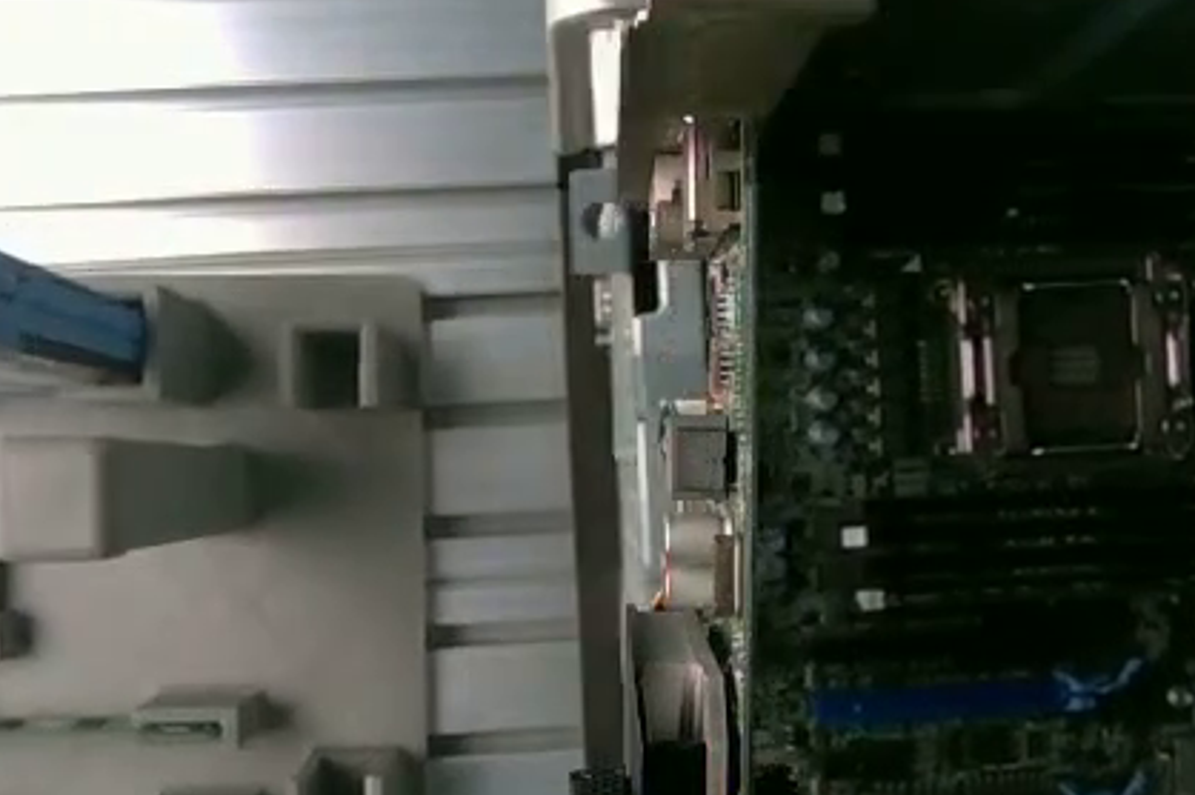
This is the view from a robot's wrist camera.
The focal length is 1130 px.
Panning which way, left or right, would be a mistake if you want the motherboard at 1104,584 centred in the shot? -> left
Suppose two grippers wait at opposite side edges of the image. Which one, right or left, has the shorter reach to the CPU socket? -> right
